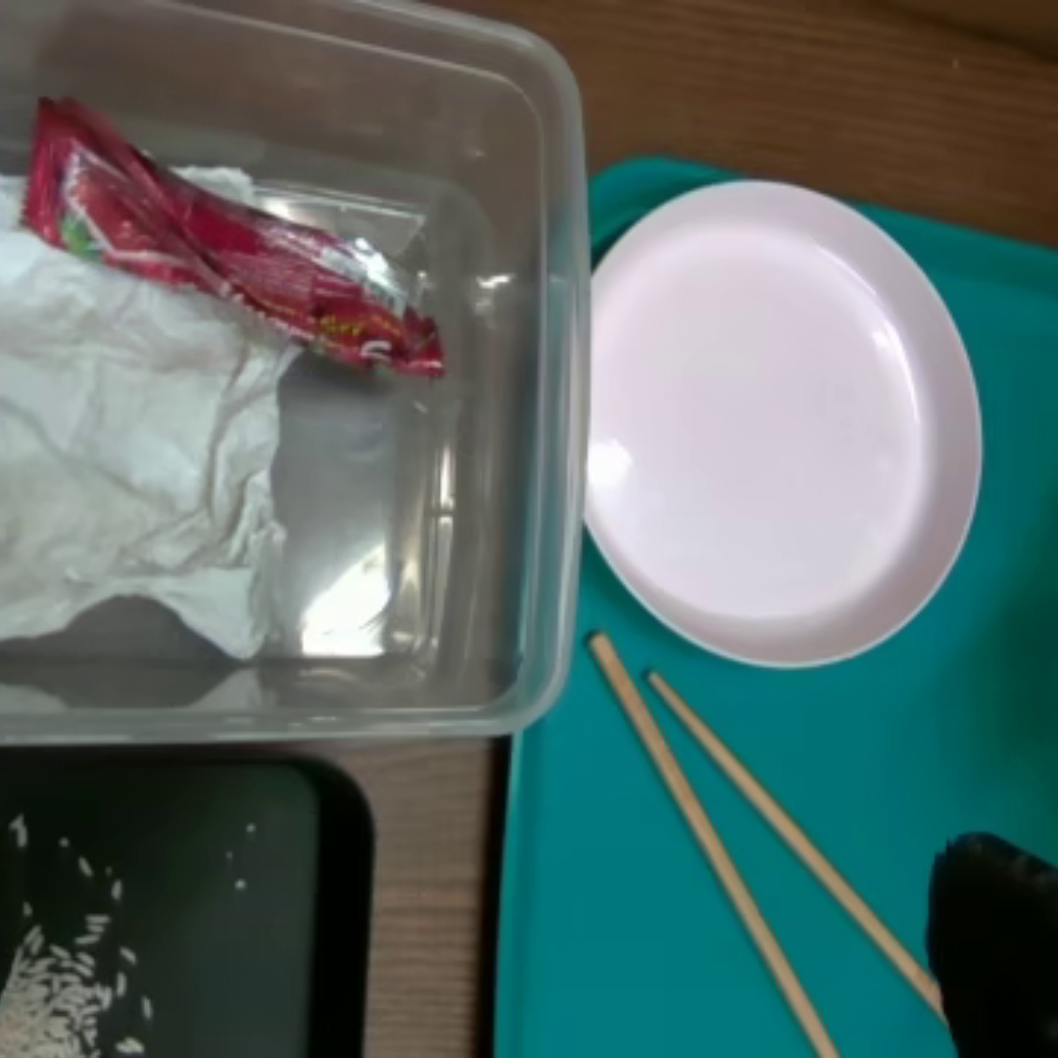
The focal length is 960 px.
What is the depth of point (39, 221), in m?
0.281
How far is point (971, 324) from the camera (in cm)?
42.3
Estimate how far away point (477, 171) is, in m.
0.314
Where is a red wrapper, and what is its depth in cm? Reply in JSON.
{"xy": [113, 207], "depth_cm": 28.2}
